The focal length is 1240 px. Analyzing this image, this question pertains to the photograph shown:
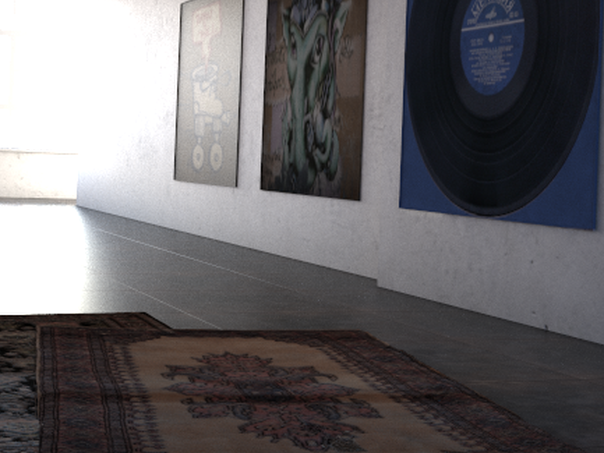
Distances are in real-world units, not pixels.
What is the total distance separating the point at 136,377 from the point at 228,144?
8.14 metres

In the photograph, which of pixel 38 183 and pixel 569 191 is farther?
pixel 38 183

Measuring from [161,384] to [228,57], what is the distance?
8.52 meters

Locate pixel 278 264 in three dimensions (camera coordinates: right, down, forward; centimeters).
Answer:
(-20, 31, 1049)

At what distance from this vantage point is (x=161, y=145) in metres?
15.3

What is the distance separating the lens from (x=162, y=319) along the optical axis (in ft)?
22.1

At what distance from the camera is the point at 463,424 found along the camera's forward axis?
4269 mm

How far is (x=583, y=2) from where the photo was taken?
666 cm

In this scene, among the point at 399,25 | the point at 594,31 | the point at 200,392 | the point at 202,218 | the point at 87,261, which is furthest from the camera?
the point at 202,218

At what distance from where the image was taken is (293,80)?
439 inches

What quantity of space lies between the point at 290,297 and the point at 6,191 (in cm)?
1485

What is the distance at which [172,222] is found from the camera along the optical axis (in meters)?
14.7

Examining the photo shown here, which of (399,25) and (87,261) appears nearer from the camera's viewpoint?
(399,25)

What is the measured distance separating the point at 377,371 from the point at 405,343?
1.02 meters

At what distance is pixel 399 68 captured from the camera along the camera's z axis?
871cm

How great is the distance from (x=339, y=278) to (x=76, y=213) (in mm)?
8470

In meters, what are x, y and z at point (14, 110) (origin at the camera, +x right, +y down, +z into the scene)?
(-5.18, -2.08, 21.97)

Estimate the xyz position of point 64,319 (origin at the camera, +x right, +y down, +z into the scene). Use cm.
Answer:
(-124, 48, 644)

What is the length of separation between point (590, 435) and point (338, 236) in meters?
5.98

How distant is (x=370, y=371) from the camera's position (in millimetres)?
5247

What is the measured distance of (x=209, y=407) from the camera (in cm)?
428

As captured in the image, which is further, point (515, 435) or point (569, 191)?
point (569, 191)

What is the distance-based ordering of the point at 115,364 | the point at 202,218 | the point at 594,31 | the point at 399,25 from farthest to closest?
the point at 202,218 → the point at 399,25 → the point at 594,31 → the point at 115,364
